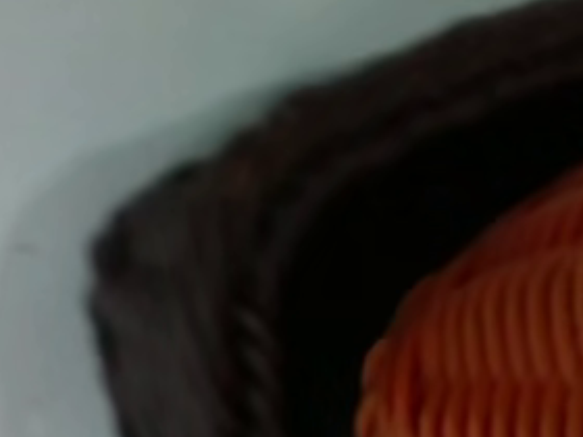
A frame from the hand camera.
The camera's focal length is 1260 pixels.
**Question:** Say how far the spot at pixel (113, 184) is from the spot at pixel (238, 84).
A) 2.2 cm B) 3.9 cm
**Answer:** B

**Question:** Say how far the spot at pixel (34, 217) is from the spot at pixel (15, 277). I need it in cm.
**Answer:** 1.4 cm

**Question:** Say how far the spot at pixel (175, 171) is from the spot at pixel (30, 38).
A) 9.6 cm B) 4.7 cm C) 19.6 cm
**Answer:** B

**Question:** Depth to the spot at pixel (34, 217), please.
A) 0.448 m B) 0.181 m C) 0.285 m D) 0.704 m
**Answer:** C

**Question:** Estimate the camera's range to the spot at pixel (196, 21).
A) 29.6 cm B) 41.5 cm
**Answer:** A

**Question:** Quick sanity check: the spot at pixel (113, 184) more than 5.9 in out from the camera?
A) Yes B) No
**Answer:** A

